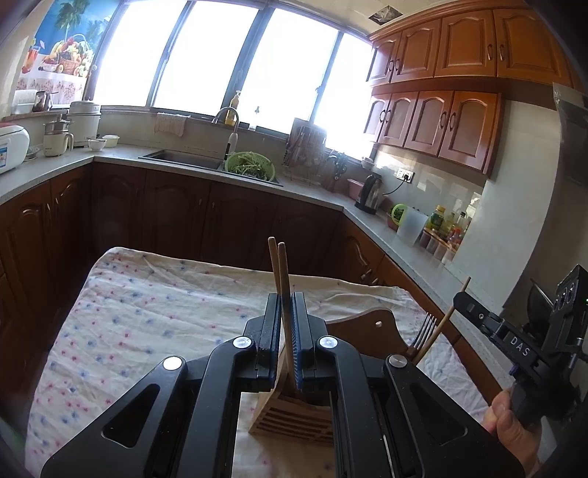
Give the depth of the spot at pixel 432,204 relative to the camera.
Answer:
48 in.
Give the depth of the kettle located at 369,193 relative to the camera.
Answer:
51 in.
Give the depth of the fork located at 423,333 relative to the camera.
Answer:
8 in.
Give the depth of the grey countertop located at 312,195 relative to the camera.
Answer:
49 in.
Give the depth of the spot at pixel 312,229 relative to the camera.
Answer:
50 in.
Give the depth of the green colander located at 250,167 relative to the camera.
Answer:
52 in.
